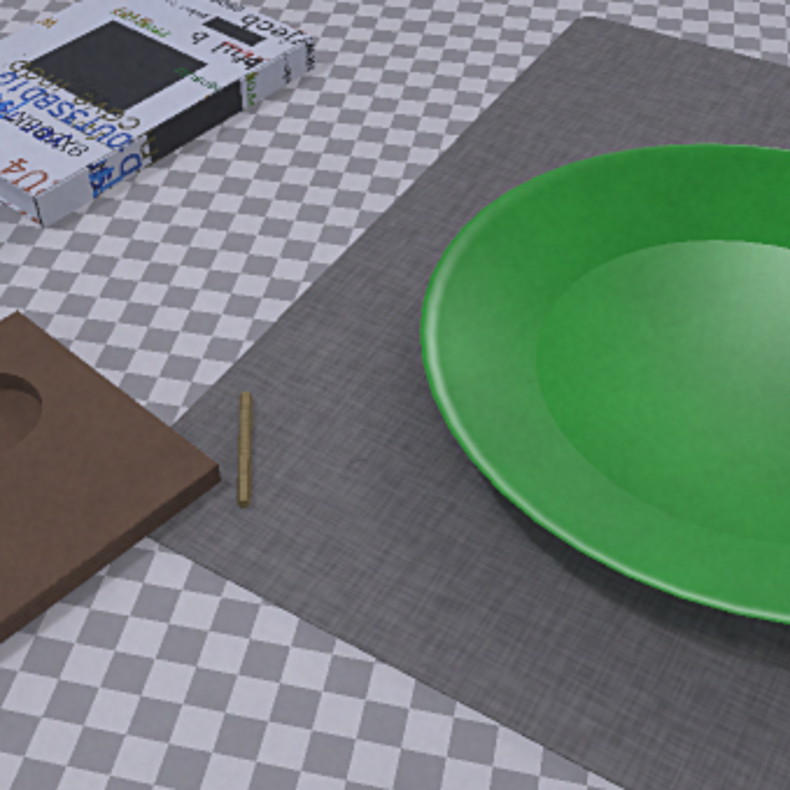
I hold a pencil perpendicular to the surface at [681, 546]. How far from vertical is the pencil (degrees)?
22
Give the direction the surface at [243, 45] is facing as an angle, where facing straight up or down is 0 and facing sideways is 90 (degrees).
0
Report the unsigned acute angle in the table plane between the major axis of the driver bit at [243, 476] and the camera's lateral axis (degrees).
86
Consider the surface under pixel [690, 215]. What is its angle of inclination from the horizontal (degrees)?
22
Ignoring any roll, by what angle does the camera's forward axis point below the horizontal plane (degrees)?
45
